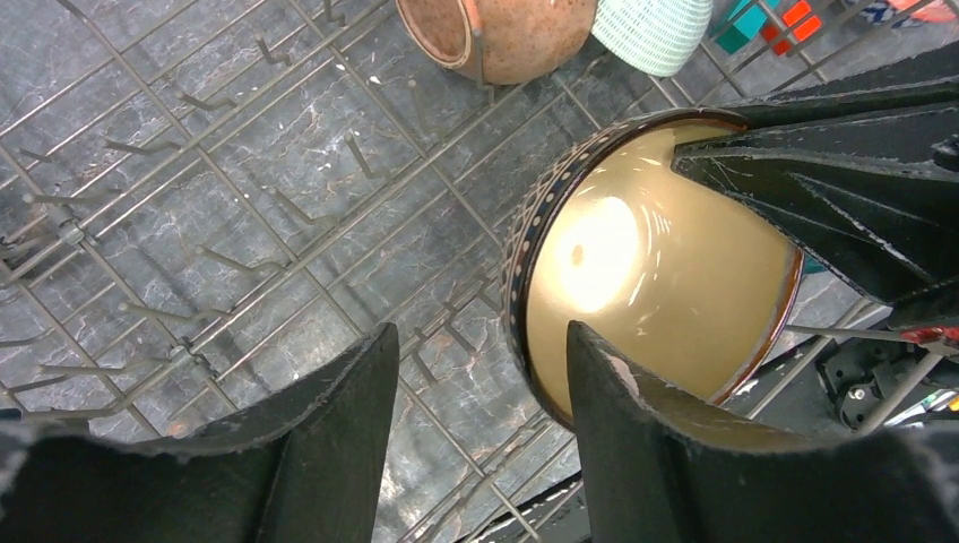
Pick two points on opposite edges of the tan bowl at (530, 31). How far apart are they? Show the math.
True span ≈ 9.9 cm
Edges: (416, 42), (584, 42)
Span in pixels = 584 - 416 = 168 px
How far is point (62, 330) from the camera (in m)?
0.324
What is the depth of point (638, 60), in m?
0.288
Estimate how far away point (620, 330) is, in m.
0.187
